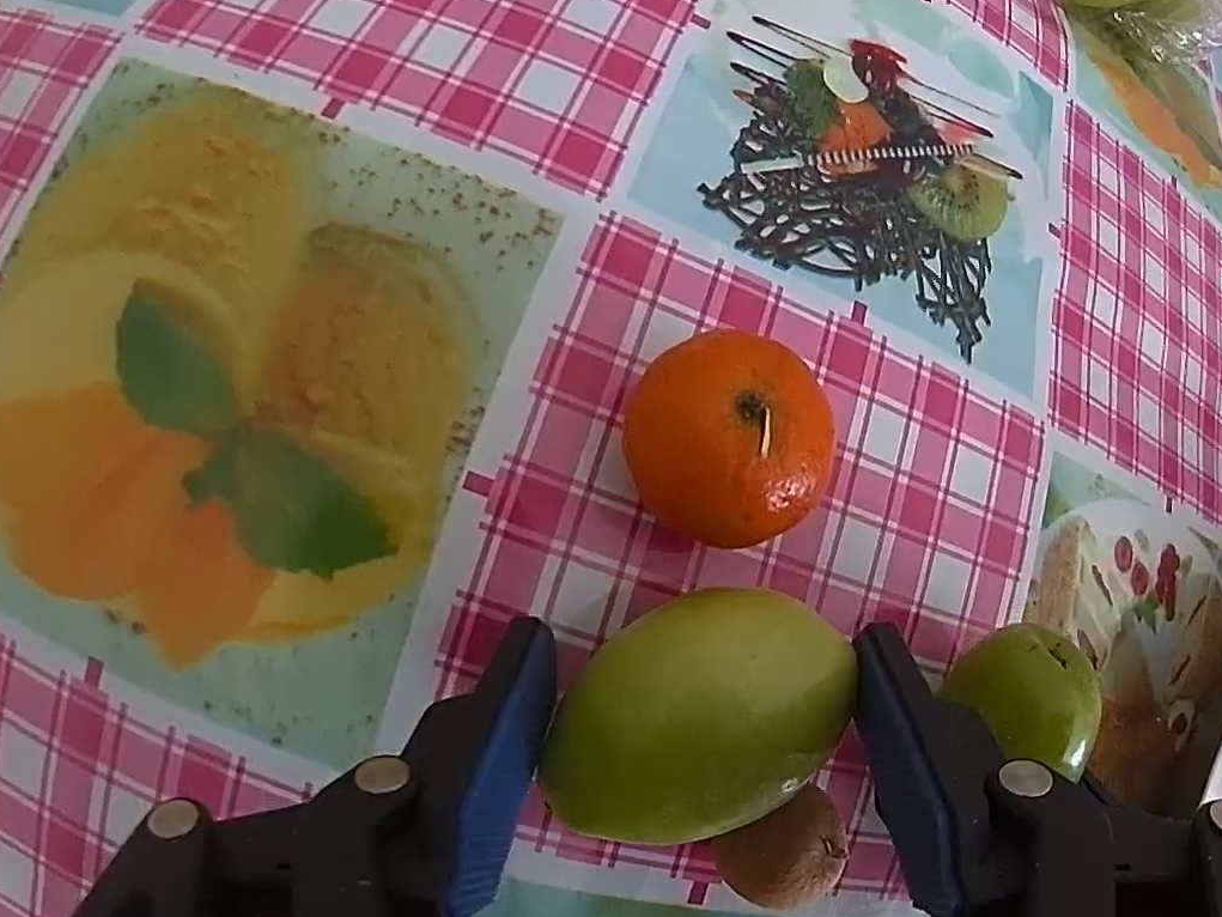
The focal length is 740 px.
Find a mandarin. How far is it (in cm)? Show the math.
Location: (731, 438)
Edge pixels: (680, 341), (777, 536)
Size in the image = sqrt((777 - 680)^2 + (536 - 341)^2) = 218 px
True size: about 3.6 cm
Distance = focal length * true size / size in the image = 740 * 3.6 / 218 = 12.2 cm
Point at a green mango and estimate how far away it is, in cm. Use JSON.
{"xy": [701, 714], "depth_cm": 9.8}
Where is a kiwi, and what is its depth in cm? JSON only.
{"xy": [785, 845], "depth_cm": 11.5}
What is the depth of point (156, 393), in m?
0.11
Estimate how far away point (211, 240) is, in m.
0.12
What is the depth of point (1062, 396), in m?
0.18
